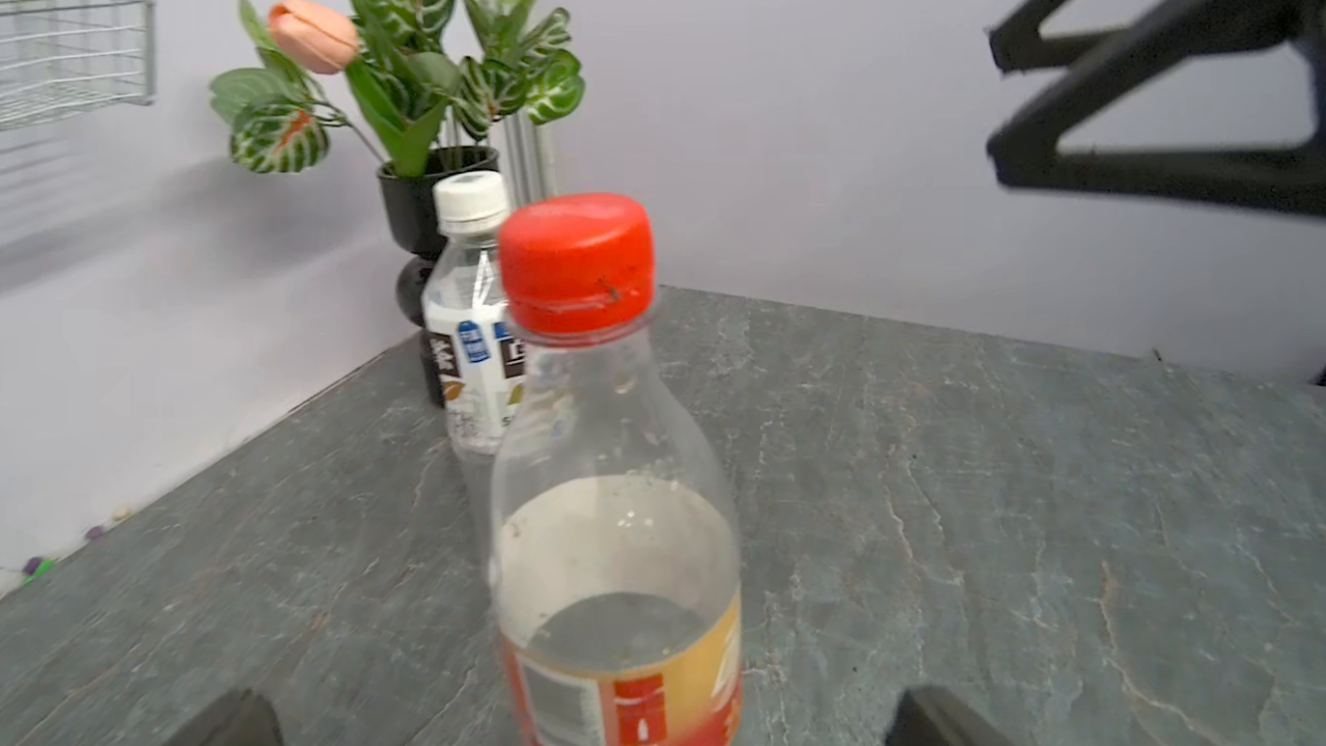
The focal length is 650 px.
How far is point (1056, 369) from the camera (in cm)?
48.3
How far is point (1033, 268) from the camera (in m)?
0.560
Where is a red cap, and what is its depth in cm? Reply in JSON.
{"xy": [578, 262], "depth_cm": 11.4}
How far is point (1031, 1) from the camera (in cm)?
21.7
